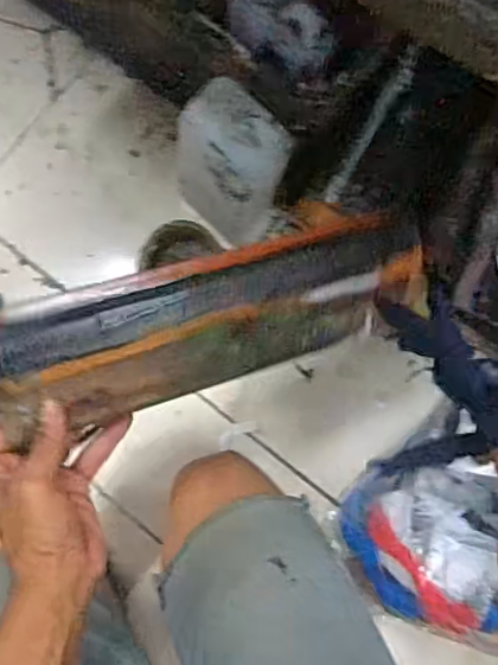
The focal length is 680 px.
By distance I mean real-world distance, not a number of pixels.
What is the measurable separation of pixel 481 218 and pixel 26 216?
1.629ft

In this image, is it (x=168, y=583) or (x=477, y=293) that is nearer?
(x=168, y=583)

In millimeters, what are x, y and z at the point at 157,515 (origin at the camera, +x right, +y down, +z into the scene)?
(-103, 202, 751)

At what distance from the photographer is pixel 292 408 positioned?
0.773 m

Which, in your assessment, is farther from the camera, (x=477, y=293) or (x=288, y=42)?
(x=477, y=293)

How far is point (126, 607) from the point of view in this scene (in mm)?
703

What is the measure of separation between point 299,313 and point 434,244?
0.938ft

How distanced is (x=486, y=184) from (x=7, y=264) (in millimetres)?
520

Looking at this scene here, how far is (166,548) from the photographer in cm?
66.4

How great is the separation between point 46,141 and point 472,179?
47.3 cm

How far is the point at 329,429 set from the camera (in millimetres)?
785

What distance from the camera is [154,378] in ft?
1.518

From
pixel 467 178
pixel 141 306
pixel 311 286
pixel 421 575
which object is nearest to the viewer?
pixel 141 306

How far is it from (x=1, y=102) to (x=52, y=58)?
8.1 centimetres

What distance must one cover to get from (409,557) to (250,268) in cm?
29.7

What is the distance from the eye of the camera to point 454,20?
13.81 inches

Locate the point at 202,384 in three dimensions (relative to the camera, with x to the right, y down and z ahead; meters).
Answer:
(-0.035, 0.037, 0.486)

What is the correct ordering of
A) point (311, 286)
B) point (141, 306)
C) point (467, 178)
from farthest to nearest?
point (467, 178) → point (311, 286) → point (141, 306)

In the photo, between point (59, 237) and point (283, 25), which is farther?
point (59, 237)

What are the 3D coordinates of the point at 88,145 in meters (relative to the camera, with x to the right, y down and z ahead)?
(-0.190, -0.220, 0.788)

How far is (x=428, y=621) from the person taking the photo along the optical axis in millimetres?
607

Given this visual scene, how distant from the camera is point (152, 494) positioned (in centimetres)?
75.0

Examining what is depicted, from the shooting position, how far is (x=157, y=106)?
2.632 feet
